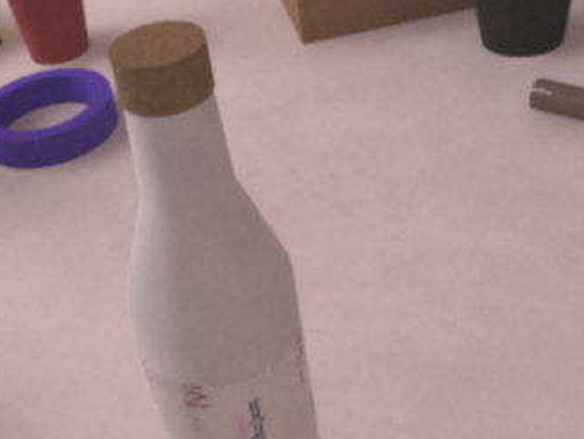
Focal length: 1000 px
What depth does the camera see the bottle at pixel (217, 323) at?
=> 32.8 centimeters.
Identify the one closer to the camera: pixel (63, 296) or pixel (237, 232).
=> Pixel (237, 232).
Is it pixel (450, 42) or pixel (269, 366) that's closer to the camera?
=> Pixel (269, 366).
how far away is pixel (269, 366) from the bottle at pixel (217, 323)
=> 3.0 centimeters.
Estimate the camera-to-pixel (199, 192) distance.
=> 31.3 centimeters.
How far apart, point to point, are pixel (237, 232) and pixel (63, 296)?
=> 27.4 centimeters.
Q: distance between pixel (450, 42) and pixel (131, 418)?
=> 40.1 centimeters.
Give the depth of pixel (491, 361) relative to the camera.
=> 49.6 centimeters.
